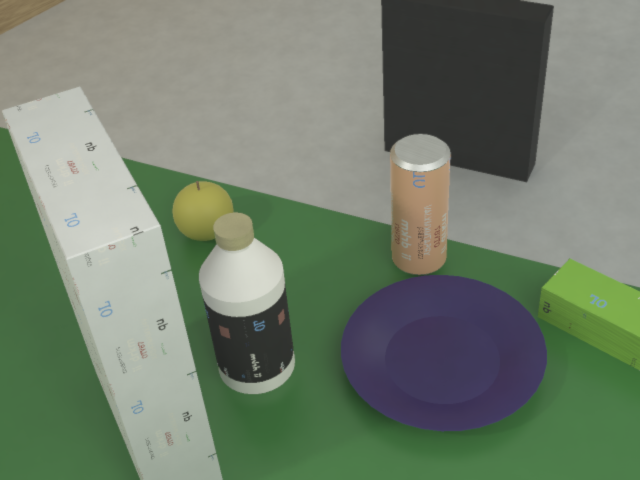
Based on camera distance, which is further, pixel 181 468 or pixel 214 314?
pixel 214 314

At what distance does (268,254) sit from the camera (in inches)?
28.51

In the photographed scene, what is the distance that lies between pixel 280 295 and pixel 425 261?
0.610 ft

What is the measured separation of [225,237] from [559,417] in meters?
0.311

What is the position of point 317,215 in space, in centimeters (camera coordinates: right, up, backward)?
(-0.3, 2.6, -95.4)

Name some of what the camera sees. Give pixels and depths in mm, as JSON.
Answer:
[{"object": "bottle", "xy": [247, 308], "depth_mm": 715}, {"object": "plate", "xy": [443, 353], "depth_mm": 800}]

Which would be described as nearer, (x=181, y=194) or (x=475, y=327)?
(x=475, y=327)

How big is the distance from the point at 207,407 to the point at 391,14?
1.675 meters

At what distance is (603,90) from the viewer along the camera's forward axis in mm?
2728

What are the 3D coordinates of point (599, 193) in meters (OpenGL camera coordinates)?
(0.730, 0.121, -2.383)

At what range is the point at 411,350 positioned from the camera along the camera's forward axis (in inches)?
31.70

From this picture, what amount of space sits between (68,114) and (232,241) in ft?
0.504

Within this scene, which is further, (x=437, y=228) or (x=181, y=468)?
(x=437, y=228)

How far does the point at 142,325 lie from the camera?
1.867 feet

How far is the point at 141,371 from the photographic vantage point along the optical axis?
593 mm

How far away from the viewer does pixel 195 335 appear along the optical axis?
2.758 ft

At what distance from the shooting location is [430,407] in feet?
2.475

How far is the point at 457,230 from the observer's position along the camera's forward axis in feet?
7.591
